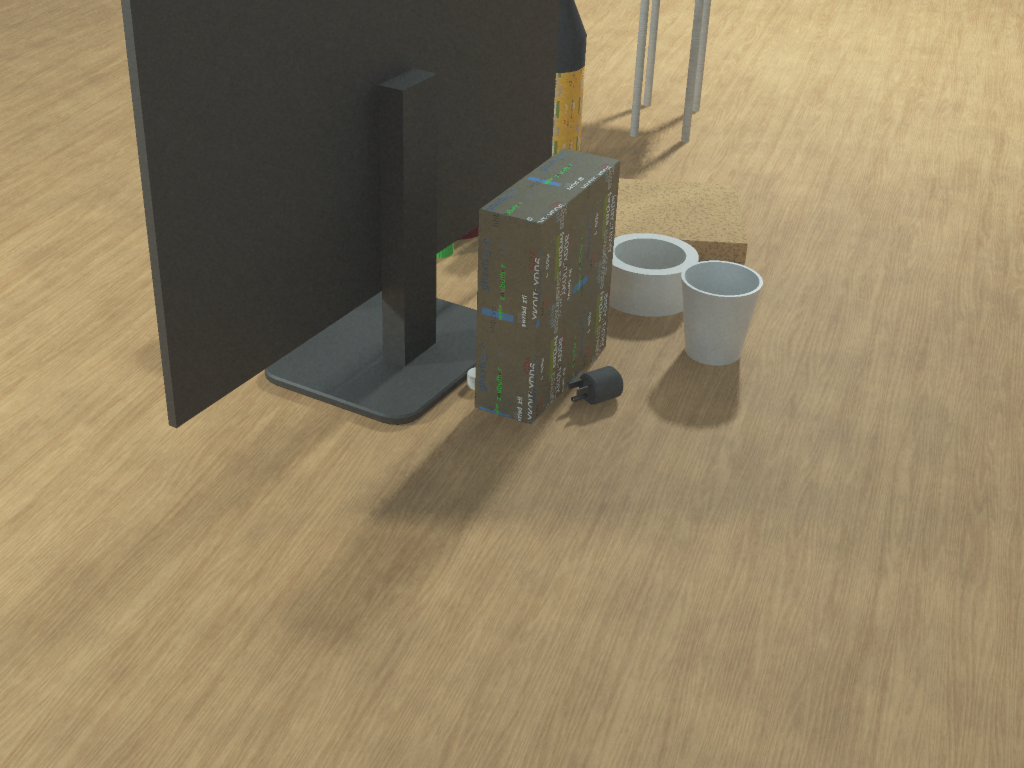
how far is it the monitor @ column 327, row 185 to point column 709, row 198
Answer:
About 0.63 m apart.
Is the plug @ column 598, row 385 farther from the camera than the box @ column 684, row 215, or is it the other way around?
Answer:
That's the box.
Estimate depth: point column 623, row 751.
Answer:
Estimated at 0.89 m.
The monitor @ column 327, row 185 is how far from the camera?
Answer:
Depth: 1.14 m.
